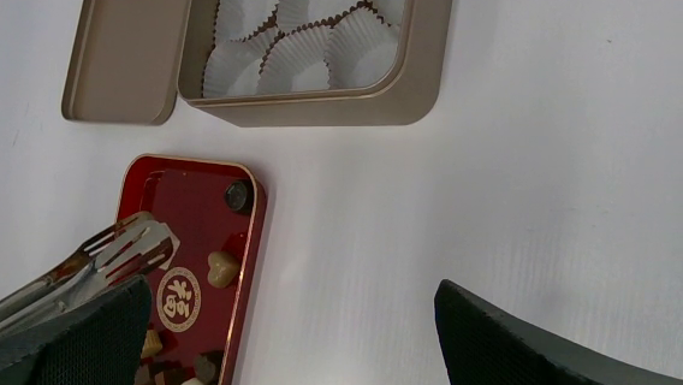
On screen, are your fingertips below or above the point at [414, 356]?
above
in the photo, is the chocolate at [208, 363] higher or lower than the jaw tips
lower
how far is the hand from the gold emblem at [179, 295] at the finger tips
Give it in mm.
about 275 mm
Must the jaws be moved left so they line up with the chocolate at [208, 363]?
yes
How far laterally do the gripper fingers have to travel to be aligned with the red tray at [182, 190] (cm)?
left by 10.2 cm
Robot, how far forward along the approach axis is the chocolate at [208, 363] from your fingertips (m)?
about 0.069 m
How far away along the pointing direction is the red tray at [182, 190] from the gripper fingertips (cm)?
about 21.3 cm
